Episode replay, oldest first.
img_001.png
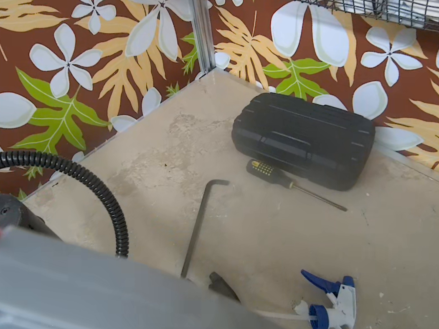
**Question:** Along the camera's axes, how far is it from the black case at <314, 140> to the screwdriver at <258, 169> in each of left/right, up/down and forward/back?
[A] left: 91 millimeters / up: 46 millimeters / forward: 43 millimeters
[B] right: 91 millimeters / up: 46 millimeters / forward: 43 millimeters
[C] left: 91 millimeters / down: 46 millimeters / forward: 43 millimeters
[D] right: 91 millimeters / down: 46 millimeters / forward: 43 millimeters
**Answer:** C

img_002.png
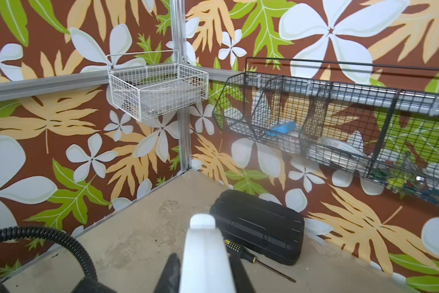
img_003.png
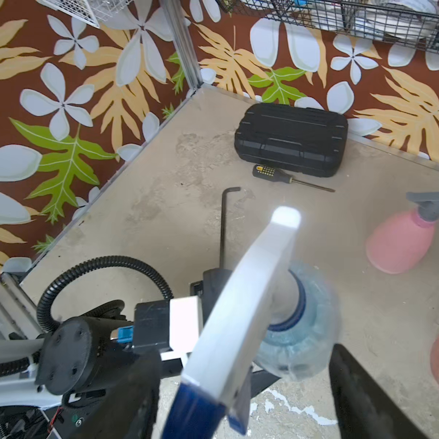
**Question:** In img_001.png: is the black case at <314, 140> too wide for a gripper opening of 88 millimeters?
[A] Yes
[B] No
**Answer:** A

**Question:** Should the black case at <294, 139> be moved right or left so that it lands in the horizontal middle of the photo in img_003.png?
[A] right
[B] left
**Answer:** B

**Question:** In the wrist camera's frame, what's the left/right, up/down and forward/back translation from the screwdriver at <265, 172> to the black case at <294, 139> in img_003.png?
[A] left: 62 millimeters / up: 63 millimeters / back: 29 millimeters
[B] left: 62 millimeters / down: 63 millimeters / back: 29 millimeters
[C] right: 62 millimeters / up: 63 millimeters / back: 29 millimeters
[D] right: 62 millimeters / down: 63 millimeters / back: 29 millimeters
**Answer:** C

